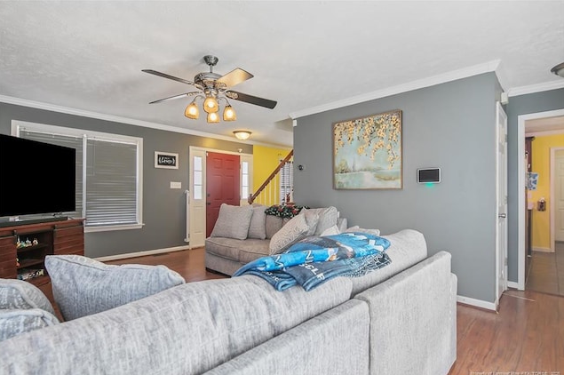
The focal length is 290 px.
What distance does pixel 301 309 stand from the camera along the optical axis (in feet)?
3.04

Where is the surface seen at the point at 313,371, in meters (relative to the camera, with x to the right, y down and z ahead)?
(0.09, 0.52, 0.83)

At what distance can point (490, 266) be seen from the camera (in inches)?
114

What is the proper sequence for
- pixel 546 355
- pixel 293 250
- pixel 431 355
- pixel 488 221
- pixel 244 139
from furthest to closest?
pixel 244 139
pixel 488 221
pixel 546 355
pixel 431 355
pixel 293 250

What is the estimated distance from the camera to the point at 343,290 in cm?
109

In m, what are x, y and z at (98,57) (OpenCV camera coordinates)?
(-1.76, -1.24, 2.77)

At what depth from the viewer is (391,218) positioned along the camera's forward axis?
3665mm

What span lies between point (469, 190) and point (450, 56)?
4.45ft

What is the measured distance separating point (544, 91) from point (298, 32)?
3.11m

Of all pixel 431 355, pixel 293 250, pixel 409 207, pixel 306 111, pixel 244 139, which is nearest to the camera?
pixel 293 250

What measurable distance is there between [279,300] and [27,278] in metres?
3.77

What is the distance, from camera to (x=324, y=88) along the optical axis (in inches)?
143

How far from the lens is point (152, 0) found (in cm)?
195

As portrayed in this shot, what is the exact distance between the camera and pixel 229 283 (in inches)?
34.7

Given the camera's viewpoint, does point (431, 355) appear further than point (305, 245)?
Yes

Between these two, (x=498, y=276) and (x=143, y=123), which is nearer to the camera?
(x=498, y=276)

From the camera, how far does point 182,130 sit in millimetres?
5806

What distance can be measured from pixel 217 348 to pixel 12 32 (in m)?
3.03

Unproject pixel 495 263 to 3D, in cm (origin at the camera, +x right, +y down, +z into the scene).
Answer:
(213, 76, 290)

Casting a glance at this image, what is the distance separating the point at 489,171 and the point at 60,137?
5685mm

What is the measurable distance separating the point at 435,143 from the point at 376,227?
1248mm

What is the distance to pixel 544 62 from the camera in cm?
283

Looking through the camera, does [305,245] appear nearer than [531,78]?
Yes
